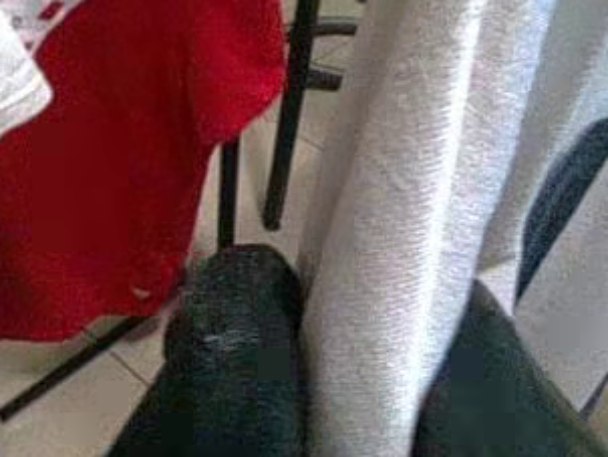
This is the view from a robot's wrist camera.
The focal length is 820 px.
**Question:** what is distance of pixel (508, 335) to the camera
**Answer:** 6.9 centimetres

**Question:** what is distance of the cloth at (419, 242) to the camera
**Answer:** 6.6 centimetres

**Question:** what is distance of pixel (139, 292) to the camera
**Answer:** 86.8 centimetres

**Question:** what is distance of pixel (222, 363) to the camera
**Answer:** 6.5 centimetres

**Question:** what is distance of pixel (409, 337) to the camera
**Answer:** 6.5 centimetres

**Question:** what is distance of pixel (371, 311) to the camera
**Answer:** 6.6 centimetres

